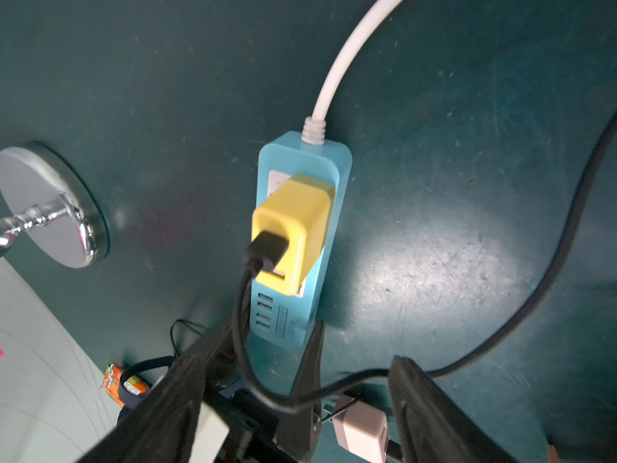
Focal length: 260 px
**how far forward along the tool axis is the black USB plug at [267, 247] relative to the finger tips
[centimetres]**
4 centimetres

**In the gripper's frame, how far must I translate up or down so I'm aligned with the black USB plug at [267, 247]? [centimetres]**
3 centimetres up

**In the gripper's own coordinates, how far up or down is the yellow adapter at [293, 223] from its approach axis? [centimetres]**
4 centimetres up

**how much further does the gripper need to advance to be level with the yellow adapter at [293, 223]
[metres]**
0.04 metres

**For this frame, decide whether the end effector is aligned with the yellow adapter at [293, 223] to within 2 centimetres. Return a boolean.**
false

